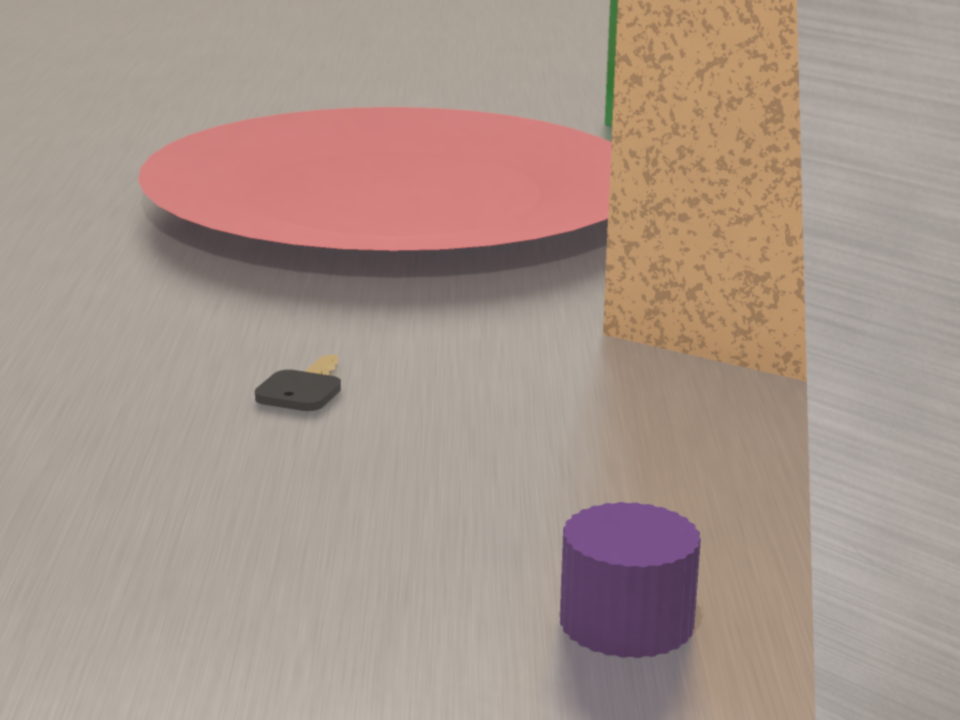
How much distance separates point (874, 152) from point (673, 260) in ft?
1.220

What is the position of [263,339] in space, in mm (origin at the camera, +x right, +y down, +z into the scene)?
(-90, -8, 723)

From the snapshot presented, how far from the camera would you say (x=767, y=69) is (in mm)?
658

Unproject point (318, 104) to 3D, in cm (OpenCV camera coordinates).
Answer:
(-10.1, -16.0, 109.0)

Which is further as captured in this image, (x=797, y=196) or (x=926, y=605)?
(x=797, y=196)

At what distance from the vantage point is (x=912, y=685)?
39.2 centimetres

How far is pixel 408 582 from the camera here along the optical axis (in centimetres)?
53.8

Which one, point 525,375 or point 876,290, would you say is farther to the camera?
point 525,375

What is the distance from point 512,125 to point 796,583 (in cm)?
50.5

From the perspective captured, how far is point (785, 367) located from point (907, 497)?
1.079ft

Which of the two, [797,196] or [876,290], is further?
[797,196]

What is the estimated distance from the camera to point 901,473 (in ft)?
1.200

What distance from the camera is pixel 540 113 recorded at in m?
1.079

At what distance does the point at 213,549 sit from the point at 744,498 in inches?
7.08

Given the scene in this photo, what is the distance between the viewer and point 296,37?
1273mm

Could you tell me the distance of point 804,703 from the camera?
0.480 metres

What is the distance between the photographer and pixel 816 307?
0.361m
